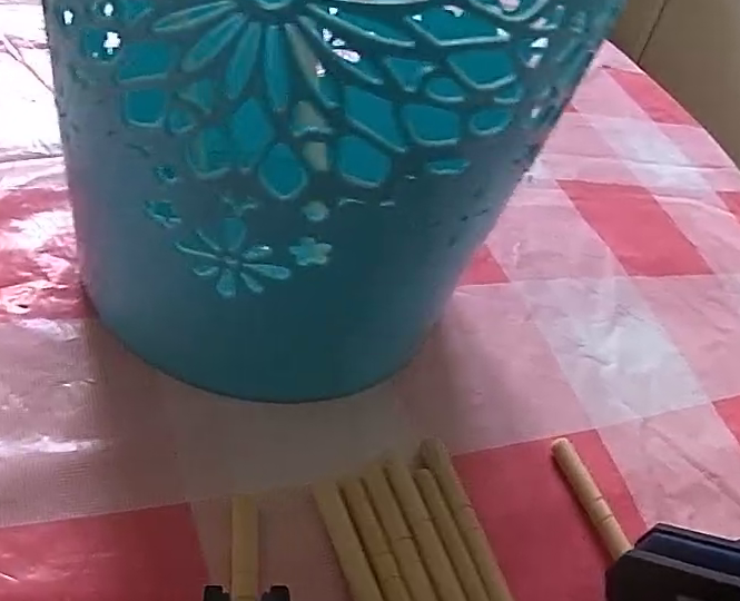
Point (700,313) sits 25.2 cm from the camera.
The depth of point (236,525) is 13.9 cm.
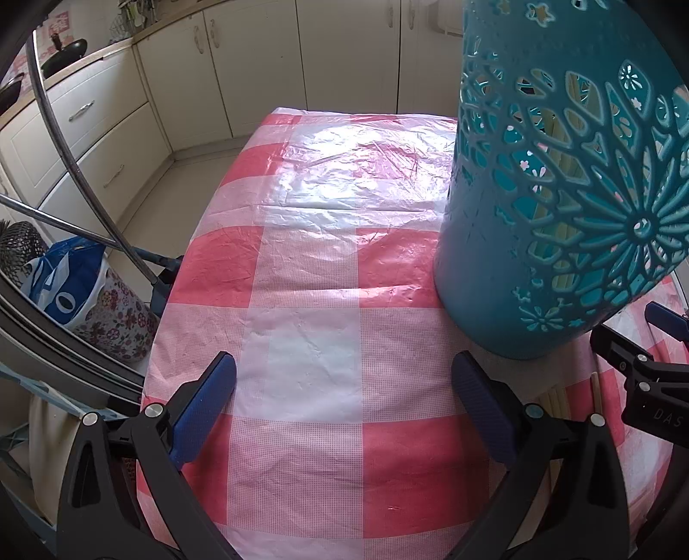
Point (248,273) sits 14.7 cm from the camera.
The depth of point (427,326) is 13.0 cm.
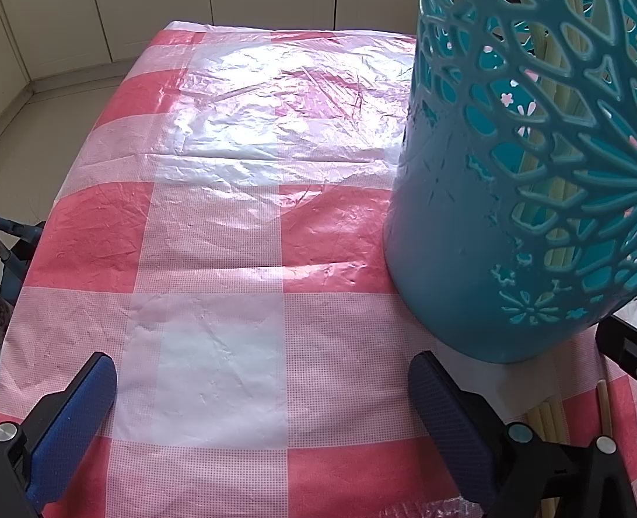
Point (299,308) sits 13.3 cm from the camera.
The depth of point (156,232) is 14.2 cm.
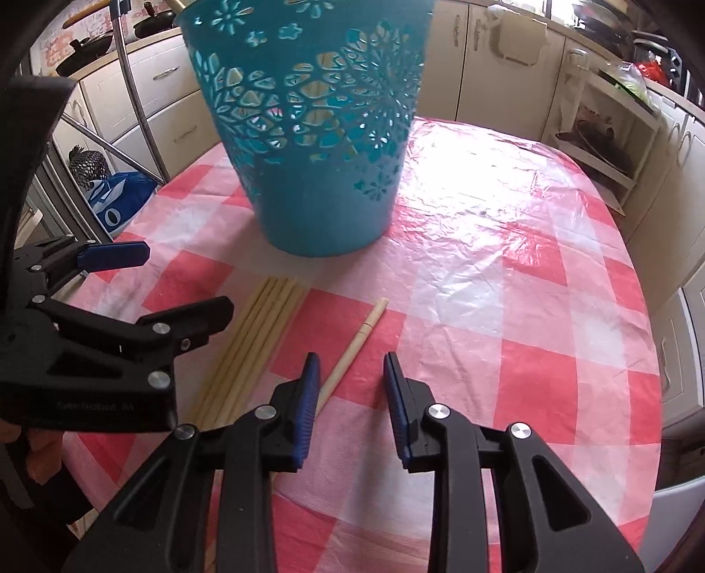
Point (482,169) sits 22.5 cm from the camera.
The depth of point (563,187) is 21.3 cm.
